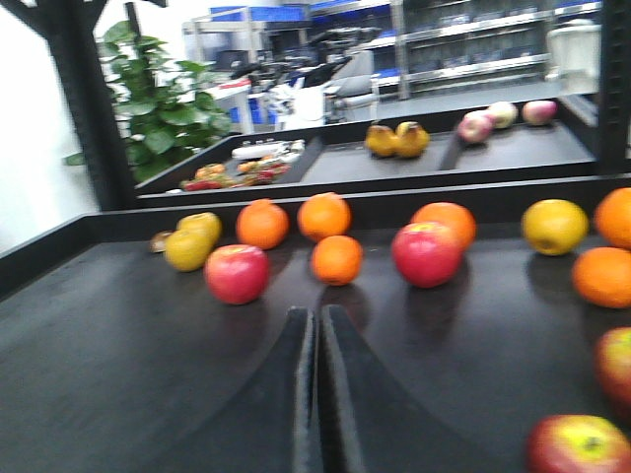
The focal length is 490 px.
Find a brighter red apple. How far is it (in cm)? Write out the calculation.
Pixel: (238, 268)
Opposite edges: (204, 274), (268, 274)
Apparent span = 268 - 204 = 64 px
Physical span ≈ 9.7 cm
Distance = focal length × physical span / apparent span = 490 × 9.7 / 64 = 74.3 cm
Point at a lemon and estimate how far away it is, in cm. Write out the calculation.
Pixel: (555, 224)
Opposite edges: (555, 199), (555, 255)
Apparent span = 255 - 199 = 56 px
Physical span ≈ 8.4 cm
Distance = focal length × physical span / apparent span = 490 × 8.4 / 56 = 73.5 cm
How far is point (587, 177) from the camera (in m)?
0.85
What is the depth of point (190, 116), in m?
2.48
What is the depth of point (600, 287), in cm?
57.6
